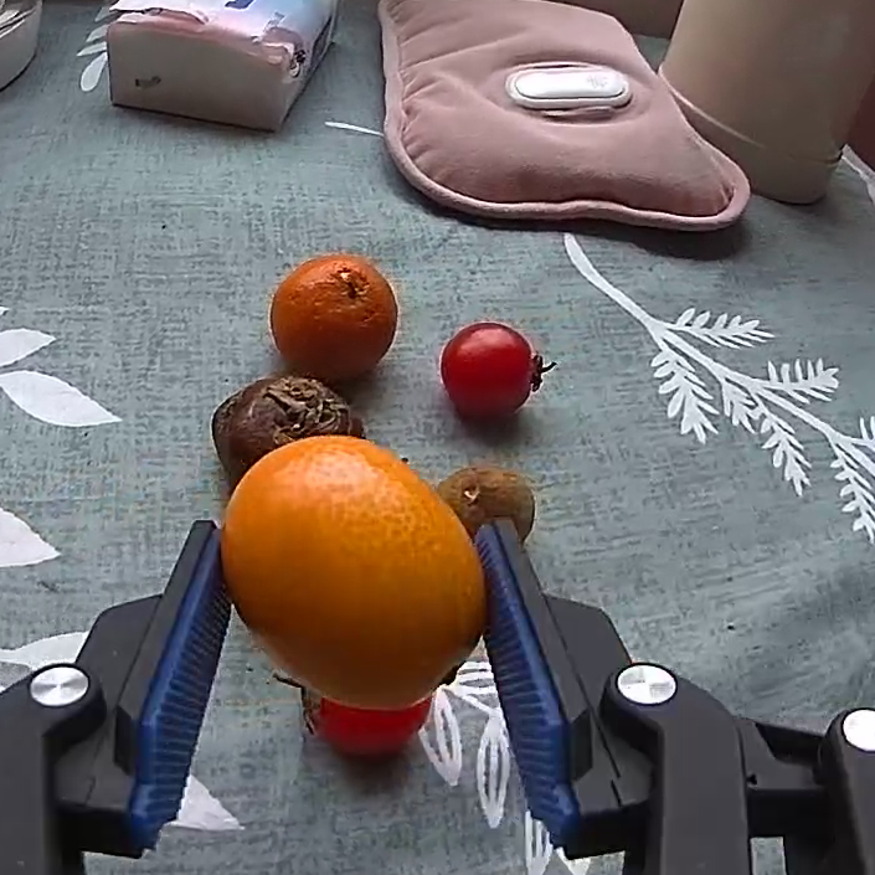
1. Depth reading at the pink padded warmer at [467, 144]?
32 cm.
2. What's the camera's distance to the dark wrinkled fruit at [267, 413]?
20 cm.
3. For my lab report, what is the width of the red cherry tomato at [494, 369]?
3 cm.
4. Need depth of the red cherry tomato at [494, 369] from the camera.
23 cm.
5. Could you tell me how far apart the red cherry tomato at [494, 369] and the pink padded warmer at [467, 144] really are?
13 cm.
